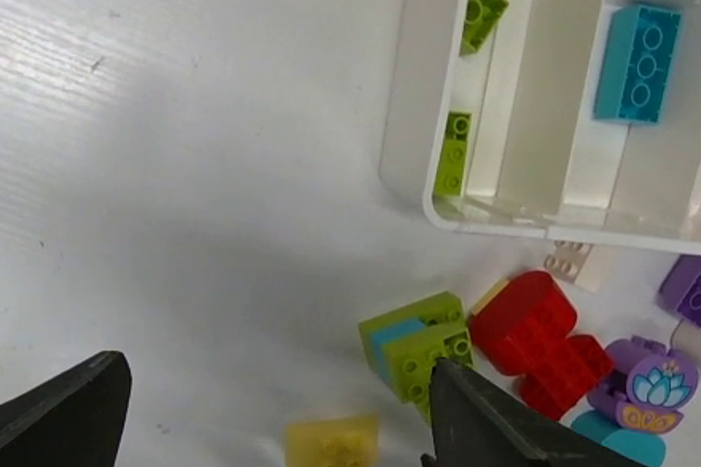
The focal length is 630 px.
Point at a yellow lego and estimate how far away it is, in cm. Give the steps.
Pixel: (333, 445)
Endpoints: (286, 452), (377, 442)
Size in the image = √((377 − 286)² + (452 − 442)²) = 92 px
Actual size ≈ 6.1 cm
Depth = focal length × actual size ÷ size in the image = 630 × 6.1 ÷ 92 = 41.8 cm
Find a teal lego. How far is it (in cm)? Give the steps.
Pixel: (636, 62)
Endpoints: (604, 57), (669, 70)
Size in the image = √((669 − 604)² + (70 − 57)²) = 66 px
Actual size ≈ 3.9 cm
Depth = focal length × actual size ÷ size in the image = 630 × 3.9 ÷ 66 = 37.2 cm
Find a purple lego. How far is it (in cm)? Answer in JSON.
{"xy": [700, 286], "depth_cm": 43.5}
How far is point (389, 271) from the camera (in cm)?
39.2
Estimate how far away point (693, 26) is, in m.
0.35
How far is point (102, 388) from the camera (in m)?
0.13
